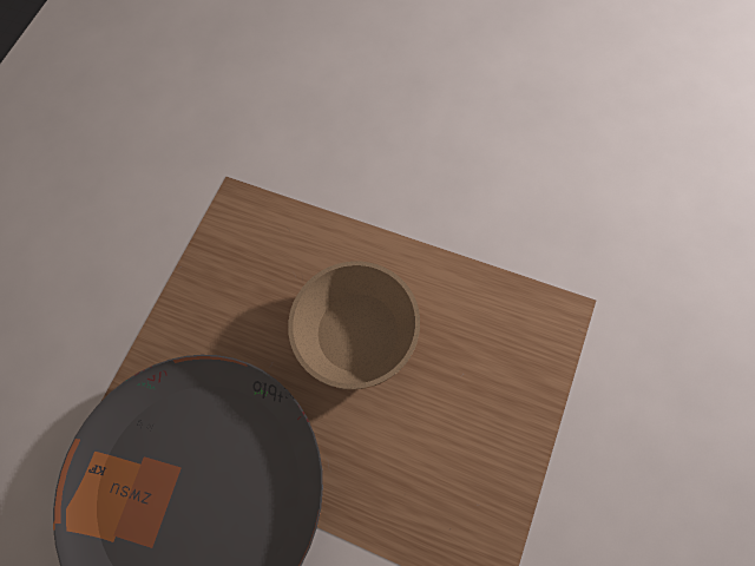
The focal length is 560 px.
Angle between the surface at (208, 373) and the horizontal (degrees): 33
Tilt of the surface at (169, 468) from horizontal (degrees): 0
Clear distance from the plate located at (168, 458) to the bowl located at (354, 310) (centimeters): 2
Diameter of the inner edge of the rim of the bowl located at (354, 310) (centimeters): 8
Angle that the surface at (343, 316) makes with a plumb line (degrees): 90
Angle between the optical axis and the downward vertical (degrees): 21
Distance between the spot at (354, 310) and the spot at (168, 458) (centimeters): 17
